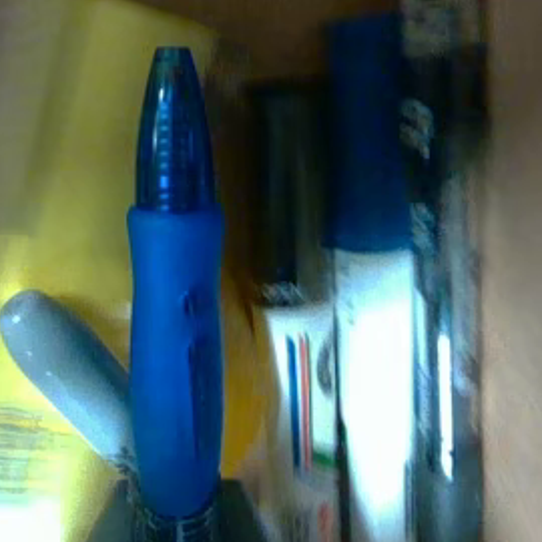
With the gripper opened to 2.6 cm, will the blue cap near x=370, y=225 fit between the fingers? yes
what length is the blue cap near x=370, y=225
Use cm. It's about 3.8 cm long.
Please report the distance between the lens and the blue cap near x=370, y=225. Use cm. 10.9 cm.
